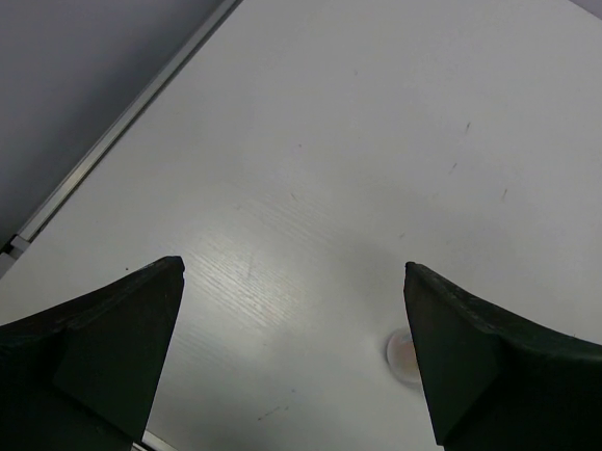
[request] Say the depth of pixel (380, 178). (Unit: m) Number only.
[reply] 0.427
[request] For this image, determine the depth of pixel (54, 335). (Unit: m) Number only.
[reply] 0.079
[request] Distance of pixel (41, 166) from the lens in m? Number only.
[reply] 0.395
